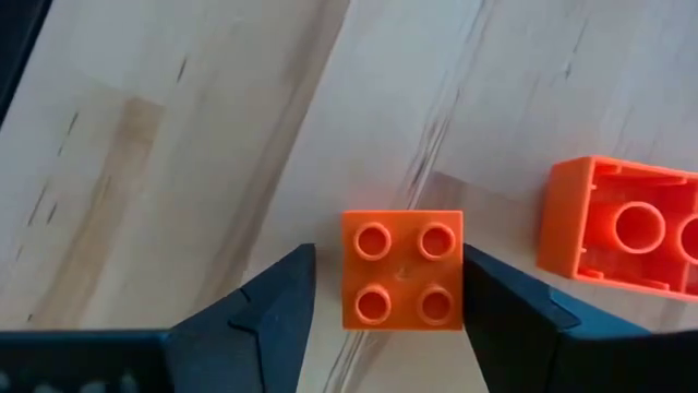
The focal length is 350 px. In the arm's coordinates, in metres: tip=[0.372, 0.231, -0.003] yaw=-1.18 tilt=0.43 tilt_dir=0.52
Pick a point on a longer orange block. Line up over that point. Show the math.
Longer orange block: at (632, 236)
Spot straight below the gripper: (390, 256)
Error right in the image ~ 0.061 m
Error up in the image ~ 0.007 m
Image right, in the arm's axes = (cos(yaw), sin(yaw)) = (cos(-1.18), sin(-1.18)) = (0.381, -0.925)
Image up, in the arm's axes = (-sin(yaw), cos(yaw)) = (0.925, 0.381)
Move = error right * image right + error up * image up = 0.061 * (0.381, -0.925) + 0.007 * (0.925, 0.381) = (0.030, -0.054) m
Target = tip + move = (0.372, 0.231) + (0.030, -0.054) = (0.402, 0.177) m
Distance to move = sqrt(0.030**2 + (-0.054)**2) = 0.062 m
Lined up to begin with (within 0.02 m)? 0.062 >= 0.02, so no
